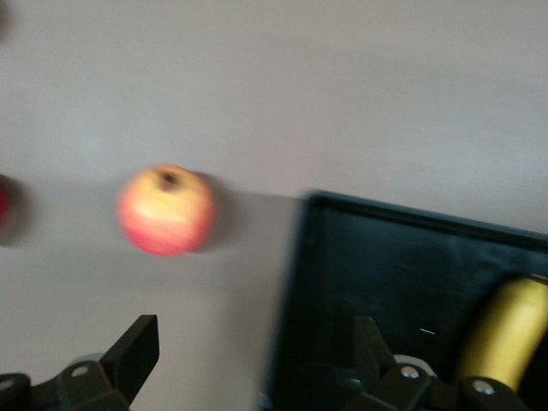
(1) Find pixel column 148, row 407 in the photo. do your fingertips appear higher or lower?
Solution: higher
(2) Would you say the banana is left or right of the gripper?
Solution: right
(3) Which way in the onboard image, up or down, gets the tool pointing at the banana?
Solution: down
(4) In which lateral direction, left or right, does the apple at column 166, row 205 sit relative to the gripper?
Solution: left
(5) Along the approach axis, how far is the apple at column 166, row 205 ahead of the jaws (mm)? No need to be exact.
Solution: 99
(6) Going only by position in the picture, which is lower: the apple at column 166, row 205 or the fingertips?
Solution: the fingertips
